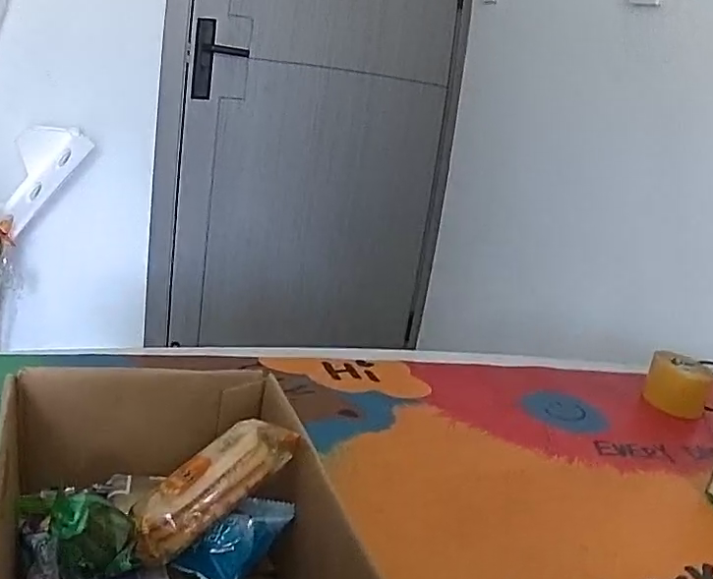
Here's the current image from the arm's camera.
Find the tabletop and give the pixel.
(532, 524)

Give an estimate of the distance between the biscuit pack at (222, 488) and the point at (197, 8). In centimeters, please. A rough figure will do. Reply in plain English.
A straight line from the biscuit pack at (222, 488) to the point at (197, 8) would be 178 cm long.

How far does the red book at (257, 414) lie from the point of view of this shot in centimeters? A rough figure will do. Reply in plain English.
I can't tell, because I don't see any red book.

